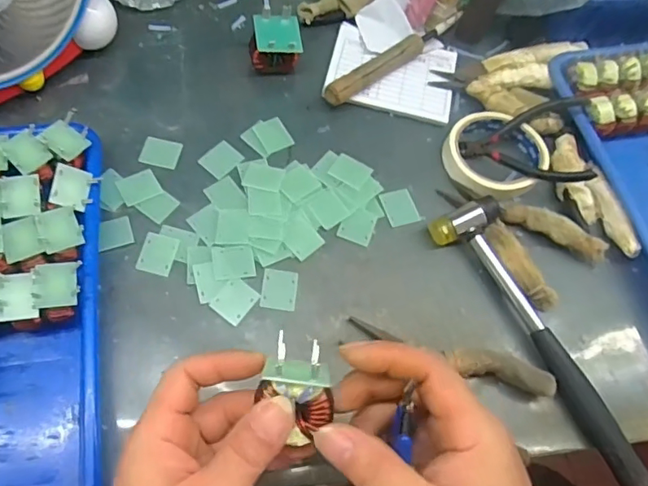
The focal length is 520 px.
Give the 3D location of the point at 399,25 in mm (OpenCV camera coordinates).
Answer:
(80, -236, 576)

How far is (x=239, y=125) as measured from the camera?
0.52 meters

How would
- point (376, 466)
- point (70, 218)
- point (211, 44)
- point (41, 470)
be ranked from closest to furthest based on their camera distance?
point (376, 466) → point (41, 470) → point (70, 218) → point (211, 44)

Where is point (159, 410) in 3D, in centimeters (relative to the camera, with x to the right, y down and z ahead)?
(-8.7, 8.9, 26.9)

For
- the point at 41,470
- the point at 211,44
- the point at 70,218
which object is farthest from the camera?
the point at 211,44

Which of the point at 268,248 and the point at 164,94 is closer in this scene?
the point at 268,248

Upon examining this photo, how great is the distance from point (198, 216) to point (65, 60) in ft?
0.73

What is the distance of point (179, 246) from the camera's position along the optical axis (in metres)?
0.45

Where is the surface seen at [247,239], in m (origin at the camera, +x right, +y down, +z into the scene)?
(-0.068, -0.003, 0.453)

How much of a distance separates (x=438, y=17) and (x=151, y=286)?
0.41 metres

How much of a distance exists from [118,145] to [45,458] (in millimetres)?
279

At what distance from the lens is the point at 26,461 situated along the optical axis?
0.36 metres

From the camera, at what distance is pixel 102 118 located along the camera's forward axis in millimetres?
495

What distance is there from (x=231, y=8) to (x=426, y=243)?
343 millimetres

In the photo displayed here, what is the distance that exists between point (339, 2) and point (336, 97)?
135 millimetres

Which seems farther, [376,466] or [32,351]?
[32,351]

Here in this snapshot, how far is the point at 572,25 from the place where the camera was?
595 mm

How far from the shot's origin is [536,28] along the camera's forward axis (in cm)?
61.1

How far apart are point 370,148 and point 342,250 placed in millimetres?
117

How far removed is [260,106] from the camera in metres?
0.53

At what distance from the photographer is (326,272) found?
1.517 ft

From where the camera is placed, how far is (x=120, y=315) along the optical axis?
41.8 centimetres

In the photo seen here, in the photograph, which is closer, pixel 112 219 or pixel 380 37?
pixel 112 219
